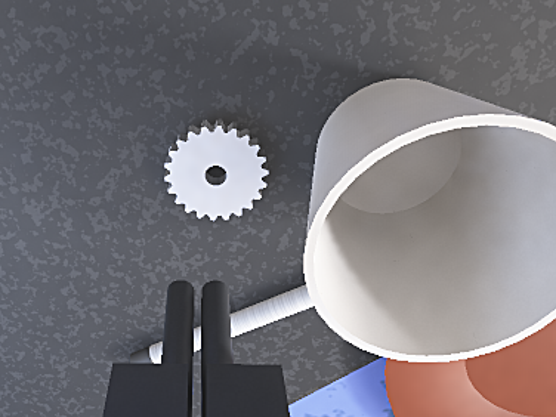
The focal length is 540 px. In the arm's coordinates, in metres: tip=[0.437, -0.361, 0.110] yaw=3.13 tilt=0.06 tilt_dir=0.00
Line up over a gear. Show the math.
Gear: at (224, 154)
Where the gripper would land: (208, 189)
Gap right in the picture ≈ 0.007 m
Gap up in the picture ≈ 0.016 m
Picture right, in the arm's axes = (cos(yaw), sin(yaw)) = (cos(3.13), sin(3.13)) = (-1.000, 0.012)
Picture up, in the arm's axes = (-sin(yaw), cos(yaw)) = (-0.012, -1.000)
Move = gap right × picture right + gap up × picture up = 0.007 × (-1.000, 0.012) + 0.016 × (-0.012, -1.000) = (-0.007, -0.016) m
Target = tip + move = (0.437, -0.361) + (-0.007, -0.016) = (0.430, -0.377) m
Length of the move = √((-0.007)² + (-0.016)²) = 0.017 m
Lined up to begin with (within 0.02 m)? 0.017 < 0.02, so yes
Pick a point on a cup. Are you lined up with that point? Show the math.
Cup: at (448, 222)
Where the gripper would land: (208, 189)
Gap right in the picture ≈ 0.099 m
Gap up in the picture ≈ -0.005 m
Picture right, in the arm's axes = (cos(yaw), sin(yaw)) = (cos(3.13), sin(3.13)) = (-1.000, 0.012)
Picture up, in the arm's axes = (-sin(yaw), cos(yaw)) = (-0.012, -1.000)
Move = gap right × picture right + gap up × picture up = 0.099 × (-1.000, 0.012) + (-0.005) × (-0.012, -1.000) = (-0.099, 0.006) m
Target = tip + move = (0.437, -0.361) + (-0.099, 0.006) = (0.338, -0.355) m
Length of the move = √((-0.099)² + 0.006²) = 0.099 m
Lined up (within 0.02 m)? 0.099 ≥ 0.02, so no
